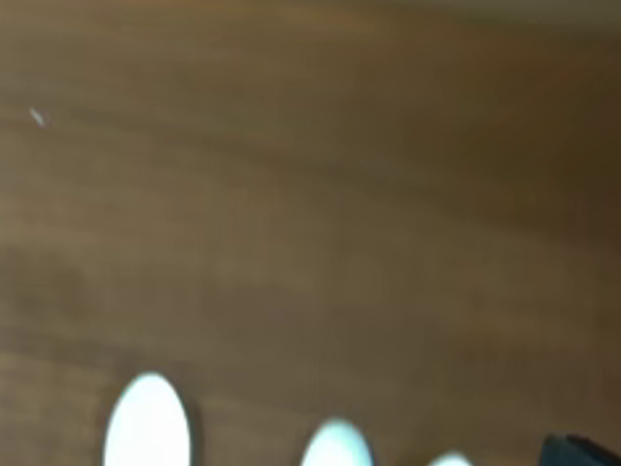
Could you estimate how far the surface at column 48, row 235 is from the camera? 41.6 centimeters
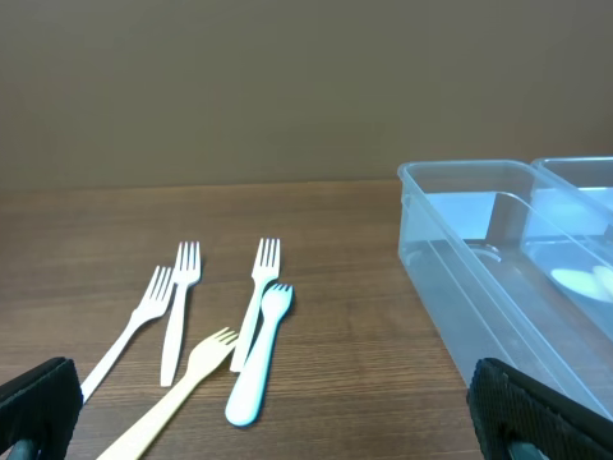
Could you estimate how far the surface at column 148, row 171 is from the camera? 59.3 centimeters
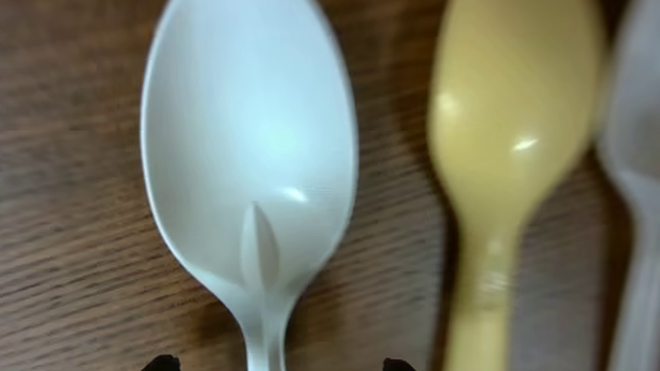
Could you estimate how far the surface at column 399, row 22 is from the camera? 9.4 centimeters
